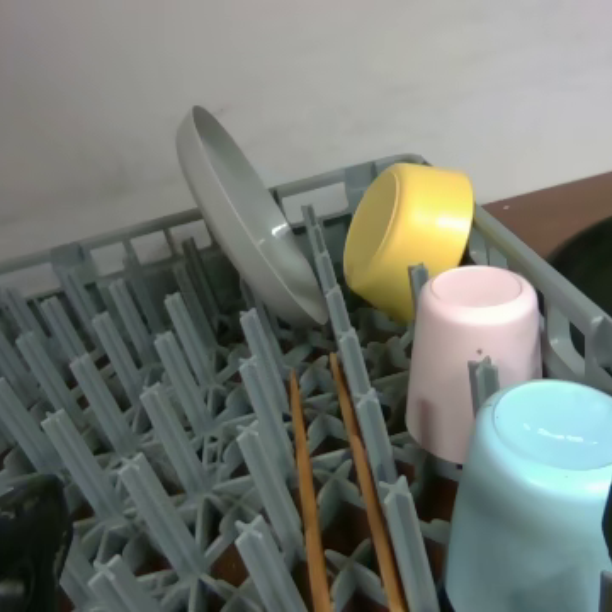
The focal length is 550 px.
The distance separating the yellow bowl at pixel 413,213 from the fingertips is 280 mm.
Getting the TCP in line with the chopstick at pixel 315,551 takes 12 mm to the left and 146 mm down.
From the end effector fingertips to the cup at pixel 556,436 it is 112 mm.
Moving straight along its axis, the tool tip reaches the level of the chopstick at pixel 315,551 after 112 mm.
